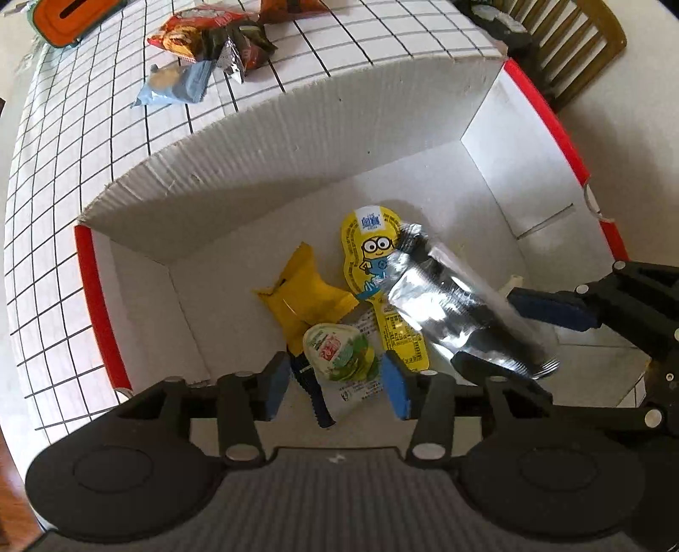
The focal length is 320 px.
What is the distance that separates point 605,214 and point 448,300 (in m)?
0.923

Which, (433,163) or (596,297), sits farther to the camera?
(433,163)

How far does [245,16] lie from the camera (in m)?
0.263

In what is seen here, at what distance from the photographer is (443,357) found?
0.216 m

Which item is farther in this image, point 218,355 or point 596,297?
point 218,355

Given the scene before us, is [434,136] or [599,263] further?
[434,136]

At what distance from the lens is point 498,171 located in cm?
21.9

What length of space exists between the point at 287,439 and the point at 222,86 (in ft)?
1.074

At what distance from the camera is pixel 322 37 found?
0.892 ft

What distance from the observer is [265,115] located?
14.2 centimetres

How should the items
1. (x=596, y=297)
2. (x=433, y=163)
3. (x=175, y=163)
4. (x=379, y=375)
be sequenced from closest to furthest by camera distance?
(x=596, y=297)
(x=175, y=163)
(x=379, y=375)
(x=433, y=163)

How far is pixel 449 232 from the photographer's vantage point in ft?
0.776

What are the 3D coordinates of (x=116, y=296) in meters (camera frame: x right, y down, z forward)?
(-0.118, 0.007, 0.141)

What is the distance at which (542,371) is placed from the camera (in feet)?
0.485

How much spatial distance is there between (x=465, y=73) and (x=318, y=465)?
210 millimetres

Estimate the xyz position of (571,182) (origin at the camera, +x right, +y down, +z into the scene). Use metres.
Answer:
(0.142, -0.061, 0.146)

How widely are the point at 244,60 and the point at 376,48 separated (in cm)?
13.9

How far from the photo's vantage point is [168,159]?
13.6 centimetres

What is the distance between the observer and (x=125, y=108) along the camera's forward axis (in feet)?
0.855

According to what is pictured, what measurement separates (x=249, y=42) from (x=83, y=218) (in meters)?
0.227

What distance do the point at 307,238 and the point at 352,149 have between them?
7.3cm

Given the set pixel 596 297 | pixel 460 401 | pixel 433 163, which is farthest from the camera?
pixel 433 163

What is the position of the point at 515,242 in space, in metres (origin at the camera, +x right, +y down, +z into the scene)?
(0.151, -0.034, 0.235)
